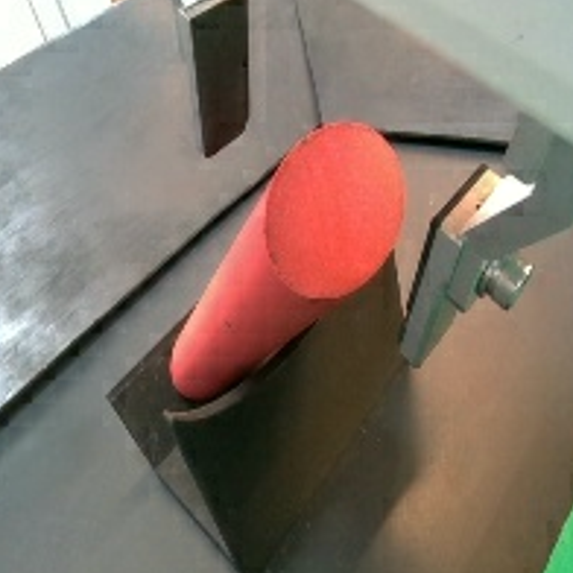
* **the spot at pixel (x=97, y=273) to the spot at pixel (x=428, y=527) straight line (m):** 0.291
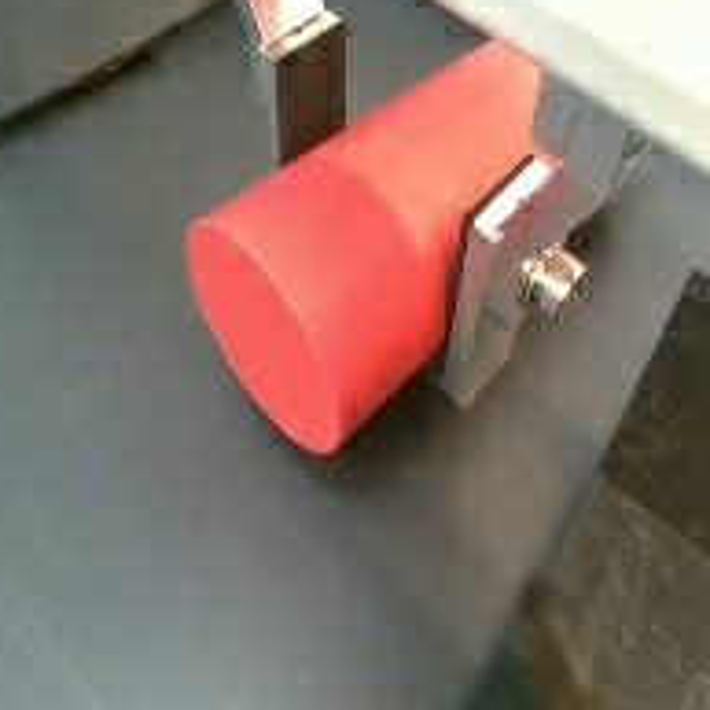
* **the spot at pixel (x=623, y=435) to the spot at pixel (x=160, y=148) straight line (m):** 0.166
